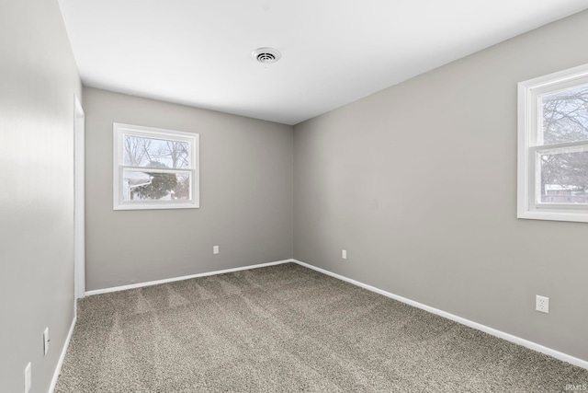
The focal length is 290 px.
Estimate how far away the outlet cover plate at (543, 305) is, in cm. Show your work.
Opposite edges: (542, 295), (542, 312)
True size ~ 12.6 cm
Size in pixels = 312 - 295 = 17 px
Depth = focal length * true size / size in pixels = 290 * 12.6 / 17 = 214.9 cm
